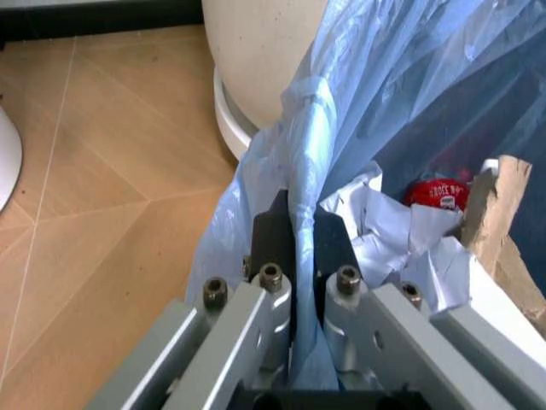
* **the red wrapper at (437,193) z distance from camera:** 23.0 centimetres
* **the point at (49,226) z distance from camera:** 51.4 centimetres
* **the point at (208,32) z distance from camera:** 42.5 centimetres
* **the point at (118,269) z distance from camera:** 48.8 centimetres
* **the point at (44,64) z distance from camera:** 69.7 centimetres
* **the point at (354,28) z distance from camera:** 12.2 centimetres
